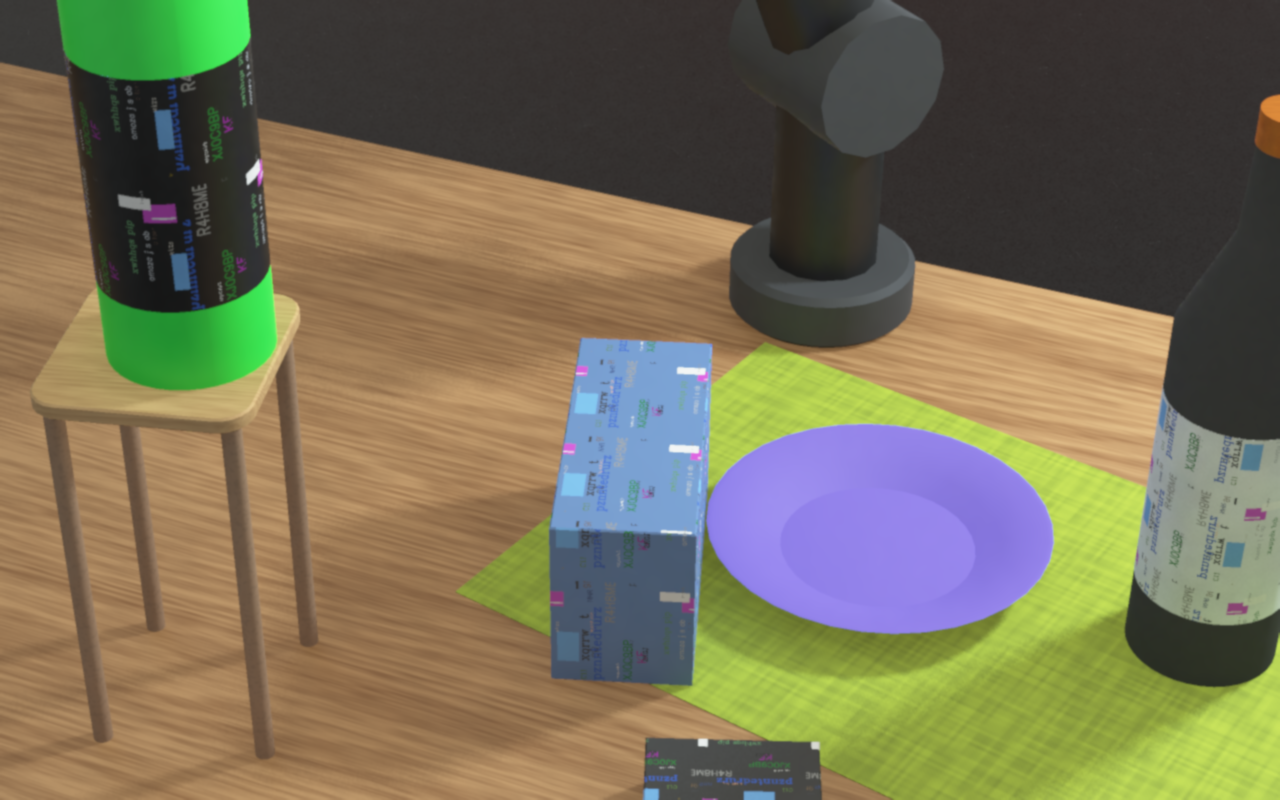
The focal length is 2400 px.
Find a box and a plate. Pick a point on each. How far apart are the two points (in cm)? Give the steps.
Box: pixel (631, 513), depth ≈ 115.1 cm
Plate: pixel (880, 528), depth ≈ 129.2 cm
Offset across the image ≈ 13.4 cm
Depth offset = 129.2 − 115.1 = 14.1 cm
Straight-line distance = √(offset across the image² + depth offset²) = √(13.4² + 14.1²) = 19.5 cm
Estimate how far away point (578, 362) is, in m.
1.26
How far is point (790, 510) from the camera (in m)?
1.30
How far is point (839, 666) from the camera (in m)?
1.20
